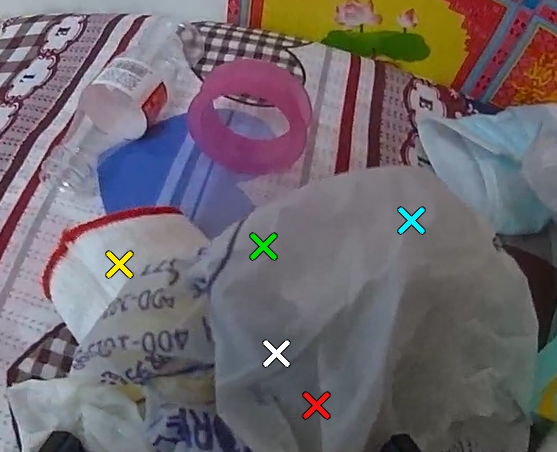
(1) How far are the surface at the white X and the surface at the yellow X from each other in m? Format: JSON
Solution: {"result_m": 0.054}
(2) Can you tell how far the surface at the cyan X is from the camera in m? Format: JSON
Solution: {"result_m": 0.086}
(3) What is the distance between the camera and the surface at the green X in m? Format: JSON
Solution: {"result_m": 0.078}
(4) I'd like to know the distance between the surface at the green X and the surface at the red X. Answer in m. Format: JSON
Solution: {"result_m": 0.031}
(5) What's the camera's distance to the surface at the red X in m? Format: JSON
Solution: {"result_m": 0.076}
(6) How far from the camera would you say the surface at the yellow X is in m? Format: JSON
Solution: {"result_m": 0.106}
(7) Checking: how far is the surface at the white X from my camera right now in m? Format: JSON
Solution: {"result_m": 0.074}
